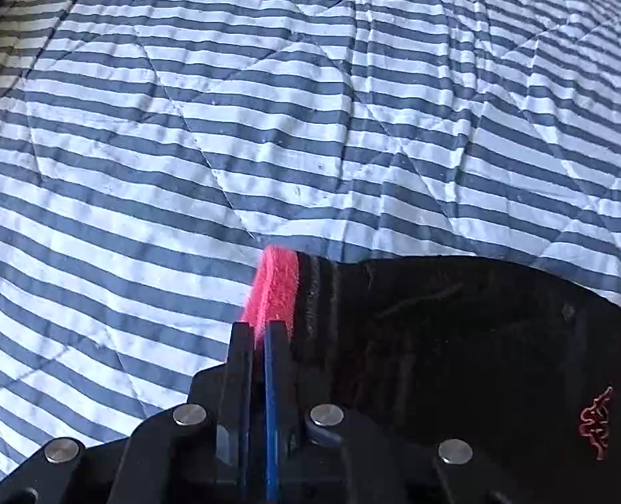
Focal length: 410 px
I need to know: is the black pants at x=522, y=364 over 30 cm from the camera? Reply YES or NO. NO.
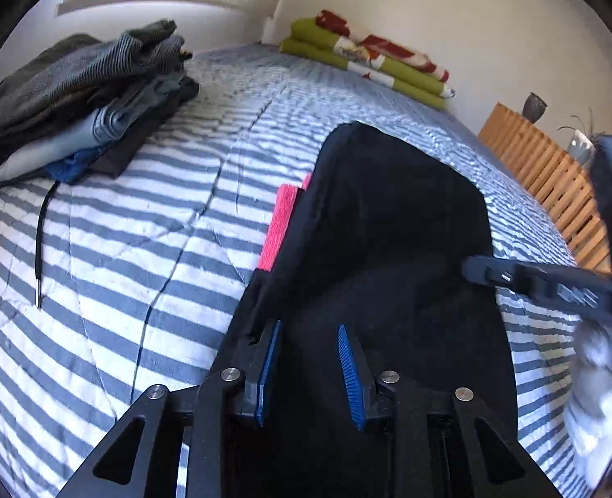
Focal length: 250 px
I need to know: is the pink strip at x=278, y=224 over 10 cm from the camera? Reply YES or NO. YES.
